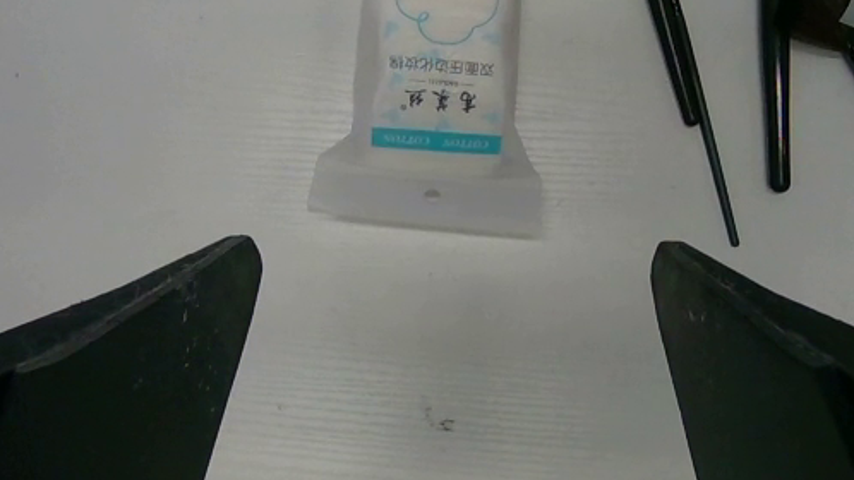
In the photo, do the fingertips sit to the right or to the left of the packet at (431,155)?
right
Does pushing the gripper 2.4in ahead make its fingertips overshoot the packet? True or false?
false
